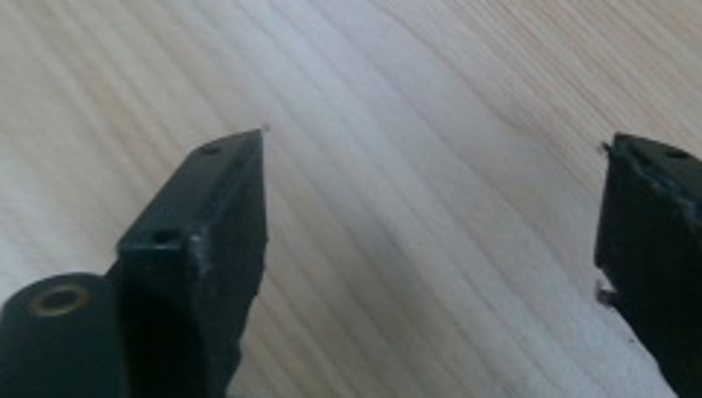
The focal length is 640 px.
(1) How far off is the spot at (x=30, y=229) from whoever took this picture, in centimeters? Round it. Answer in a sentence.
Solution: In this image, the depth of the spot at (x=30, y=229) is roughly 14 centimeters.
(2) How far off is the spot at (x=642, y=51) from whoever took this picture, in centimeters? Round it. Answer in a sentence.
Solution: In this image, the depth of the spot at (x=642, y=51) is roughly 17 centimeters.
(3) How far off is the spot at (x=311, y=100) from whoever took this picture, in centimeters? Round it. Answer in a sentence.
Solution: In this image, the depth of the spot at (x=311, y=100) is roughly 16 centimeters.
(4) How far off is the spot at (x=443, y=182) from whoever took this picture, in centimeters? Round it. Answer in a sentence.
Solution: In this image, the depth of the spot at (x=443, y=182) is roughly 15 centimeters.
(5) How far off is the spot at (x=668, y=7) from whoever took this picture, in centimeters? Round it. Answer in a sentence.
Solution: In this image, the depth of the spot at (x=668, y=7) is roughly 17 centimeters.
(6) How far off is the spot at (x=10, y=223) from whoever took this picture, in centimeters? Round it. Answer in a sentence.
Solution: In this image, the depth of the spot at (x=10, y=223) is roughly 14 centimeters.
